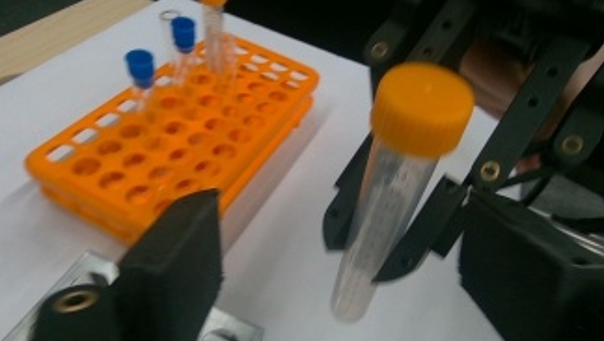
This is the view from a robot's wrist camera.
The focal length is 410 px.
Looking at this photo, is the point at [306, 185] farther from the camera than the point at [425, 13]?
yes

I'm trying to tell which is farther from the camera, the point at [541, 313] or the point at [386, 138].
the point at [386, 138]

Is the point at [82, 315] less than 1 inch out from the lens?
no

